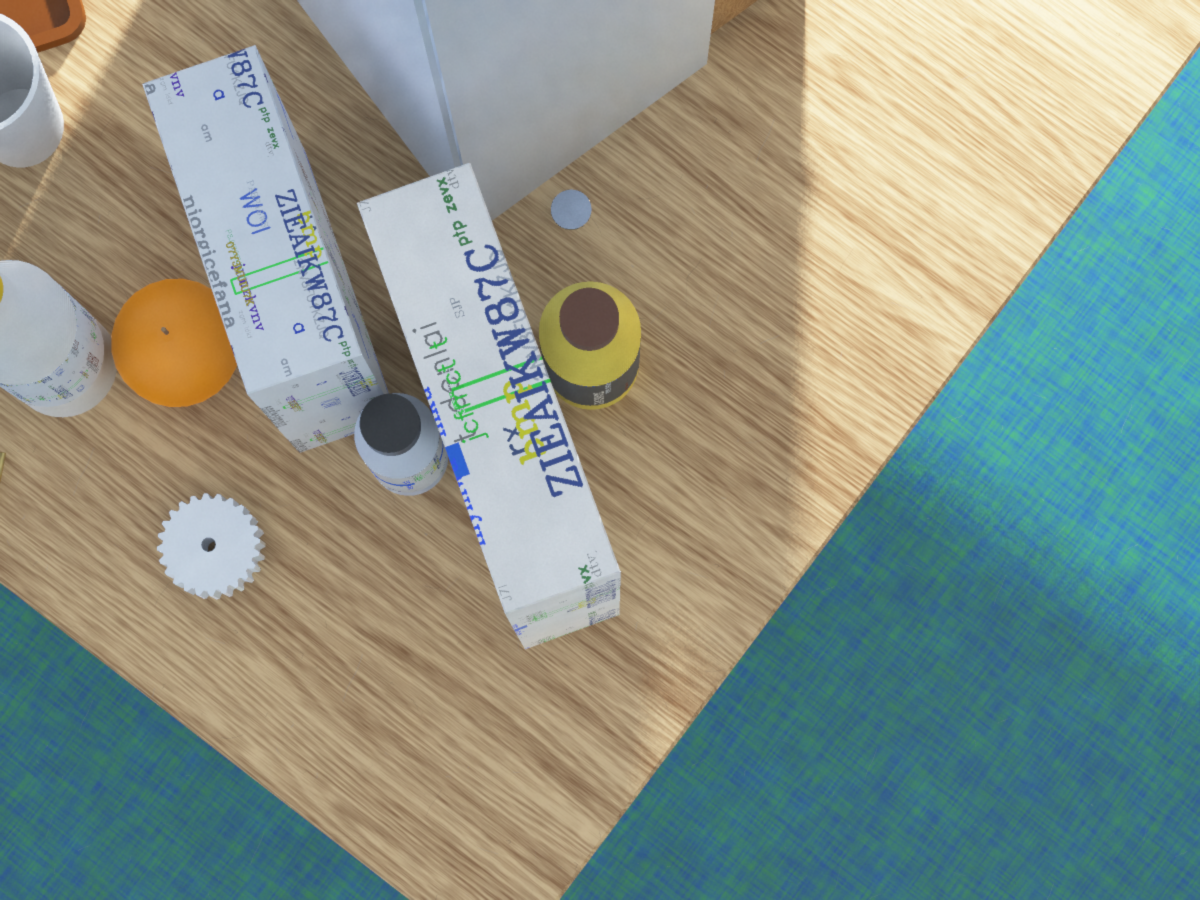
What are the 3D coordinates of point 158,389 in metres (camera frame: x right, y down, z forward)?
(-0.235, -0.032, 1.435)

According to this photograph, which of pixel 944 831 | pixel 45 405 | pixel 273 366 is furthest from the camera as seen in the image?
pixel 944 831

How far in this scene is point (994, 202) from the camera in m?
1.50

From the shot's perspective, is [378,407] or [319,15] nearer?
[378,407]

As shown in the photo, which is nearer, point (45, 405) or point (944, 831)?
point (45, 405)

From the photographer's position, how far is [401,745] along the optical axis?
4.790ft

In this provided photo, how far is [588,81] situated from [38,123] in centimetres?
30.1

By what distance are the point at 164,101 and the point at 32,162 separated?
9.17 inches

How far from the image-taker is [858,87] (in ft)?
4.94

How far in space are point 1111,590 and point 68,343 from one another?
3.330 ft

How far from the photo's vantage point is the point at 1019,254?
58.81 inches

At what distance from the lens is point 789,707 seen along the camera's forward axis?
6.885 ft

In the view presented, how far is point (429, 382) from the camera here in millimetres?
1209

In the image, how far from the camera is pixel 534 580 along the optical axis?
1197mm

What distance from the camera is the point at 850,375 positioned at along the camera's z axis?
4.873 ft

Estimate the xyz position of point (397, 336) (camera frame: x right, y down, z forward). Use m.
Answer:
(-0.112, -0.063, 1.489)

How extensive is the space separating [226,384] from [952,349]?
1.314 feet
